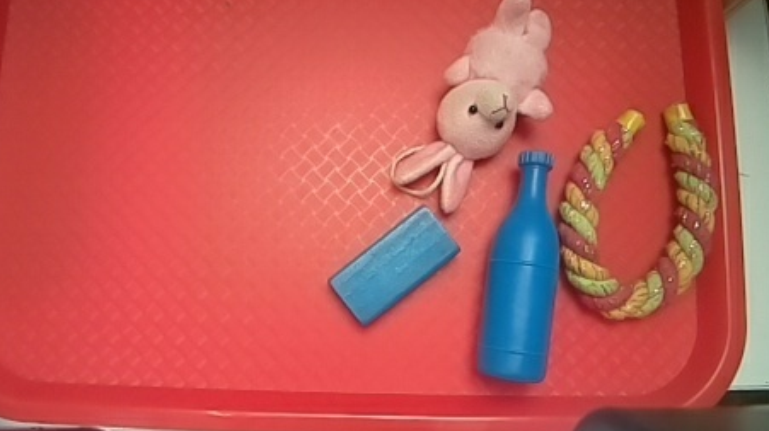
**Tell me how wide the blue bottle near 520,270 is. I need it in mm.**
32 millimetres

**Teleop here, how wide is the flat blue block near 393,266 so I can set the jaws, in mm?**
30 millimetres

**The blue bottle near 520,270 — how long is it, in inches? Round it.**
4 inches

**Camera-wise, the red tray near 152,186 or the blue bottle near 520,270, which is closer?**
the blue bottle

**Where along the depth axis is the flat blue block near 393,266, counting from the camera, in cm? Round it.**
28 centimetres

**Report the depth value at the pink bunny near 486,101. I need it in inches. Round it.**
11 inches

